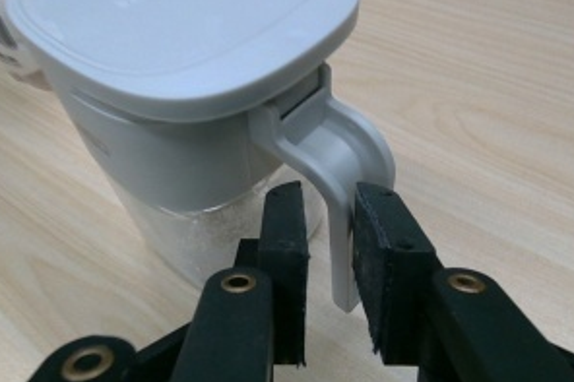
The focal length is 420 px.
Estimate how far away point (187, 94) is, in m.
0.087
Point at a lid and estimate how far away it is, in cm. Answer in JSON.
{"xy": [194, 33], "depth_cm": 9.9}
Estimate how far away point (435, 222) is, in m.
0.197
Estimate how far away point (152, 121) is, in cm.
9.7
